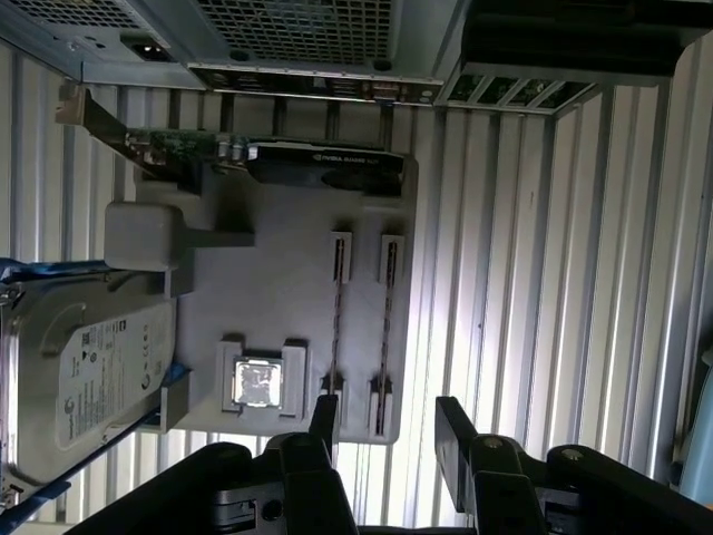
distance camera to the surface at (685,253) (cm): 32
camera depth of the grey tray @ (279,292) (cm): 32
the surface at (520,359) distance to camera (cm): 33
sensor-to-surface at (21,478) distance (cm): 19
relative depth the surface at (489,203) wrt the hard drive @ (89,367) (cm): 9
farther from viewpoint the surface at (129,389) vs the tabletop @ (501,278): tabletop @ (501,278)
